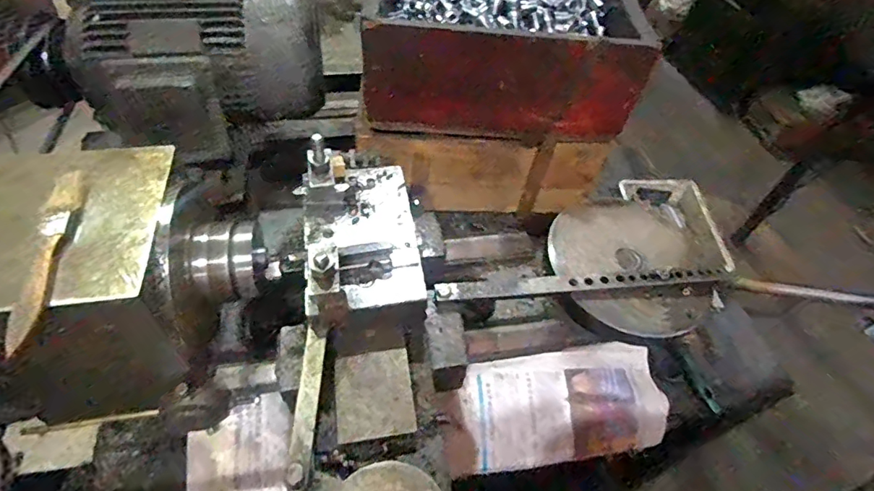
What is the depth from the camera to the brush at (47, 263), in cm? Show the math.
Edges: (72, 170), (13, 357)
Physical size across the line of sight ≈ 14.0 cm
Apparent size = √((72 − 13)² + (357 − 170)²) = 196 px
Focal length ≈ 500 px
Depth = focal length × physical size / apparent size = 500 × 14.0 / 196 = 35.7 cm
